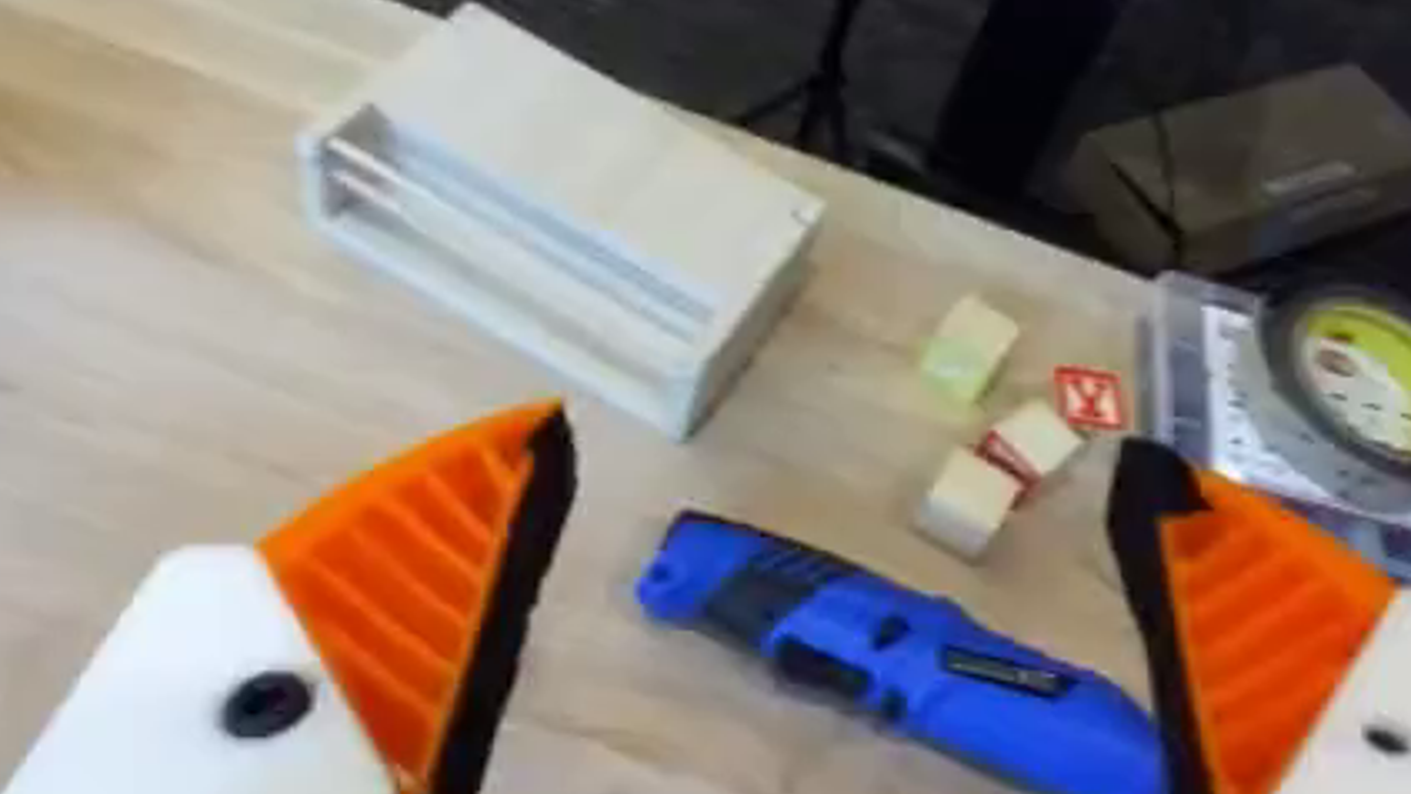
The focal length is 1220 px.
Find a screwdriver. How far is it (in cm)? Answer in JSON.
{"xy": [902, 662], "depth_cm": 42.5}
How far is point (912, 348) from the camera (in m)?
0.558
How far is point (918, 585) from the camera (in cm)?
49.1
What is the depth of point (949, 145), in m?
1.747
